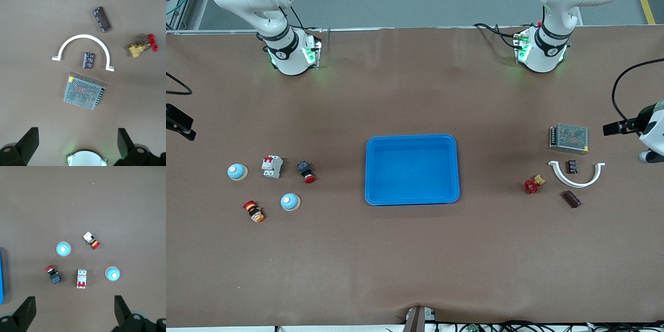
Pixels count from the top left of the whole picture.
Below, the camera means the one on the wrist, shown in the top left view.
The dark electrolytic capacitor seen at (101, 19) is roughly one inch across.
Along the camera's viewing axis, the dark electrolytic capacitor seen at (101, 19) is fourteen inches out.
